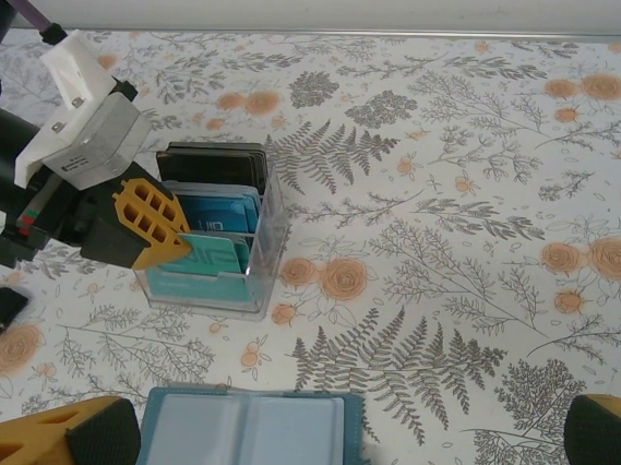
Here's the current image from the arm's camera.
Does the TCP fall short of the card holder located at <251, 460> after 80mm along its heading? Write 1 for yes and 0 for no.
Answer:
1
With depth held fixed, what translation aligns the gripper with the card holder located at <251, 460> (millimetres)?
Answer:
67mm to the left, 178mm down.
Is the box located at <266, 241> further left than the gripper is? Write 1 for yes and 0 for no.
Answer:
1
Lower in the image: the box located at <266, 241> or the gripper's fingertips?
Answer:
The gripper's fingertips.
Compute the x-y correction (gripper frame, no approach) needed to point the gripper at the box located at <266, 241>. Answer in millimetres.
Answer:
67mm to the left, 68mm down.
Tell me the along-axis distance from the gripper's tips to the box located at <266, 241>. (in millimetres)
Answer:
251mm.
